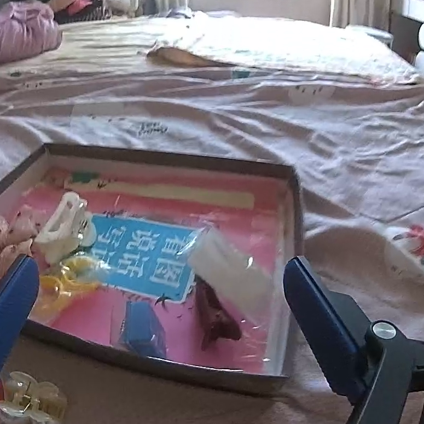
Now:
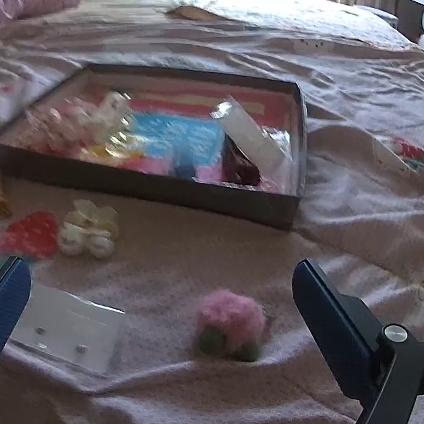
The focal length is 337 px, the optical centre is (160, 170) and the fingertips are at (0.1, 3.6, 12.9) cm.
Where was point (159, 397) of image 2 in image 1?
out of view
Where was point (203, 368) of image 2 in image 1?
out of view
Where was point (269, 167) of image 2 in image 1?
[254, 304]
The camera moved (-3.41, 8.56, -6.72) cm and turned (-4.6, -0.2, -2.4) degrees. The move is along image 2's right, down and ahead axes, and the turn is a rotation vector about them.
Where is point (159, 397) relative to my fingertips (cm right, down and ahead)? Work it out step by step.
In image 1: out of view, so can't triangulate
Depth ≈ 14.3 cm
Right of the camera ≈ -0.1 cm
Down from the camera ≈ 11.6 cm
Offset = (right, down, depth) − fingertips = (-0.1, 11.6, 14.3) − (0.1, 3.6, 12.9) = (-0.2, 8.0, 1.4) cm
Between the fingers? no
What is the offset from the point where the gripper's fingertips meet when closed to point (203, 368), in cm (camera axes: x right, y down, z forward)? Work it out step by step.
In image 1: out of view, so can't triangulate
Depth ≈ 15.1 cm
Right of the camera ≈ 2.2 cm
Down from the camera ≈ 10.2 cm
Offset = (right, down, depth) − fingertips = (2.2, 10.2, 15.1) − (0.1, 3.6, 12.9) = (2.1, 6.6, 2.2) cm
Between the fingers? no
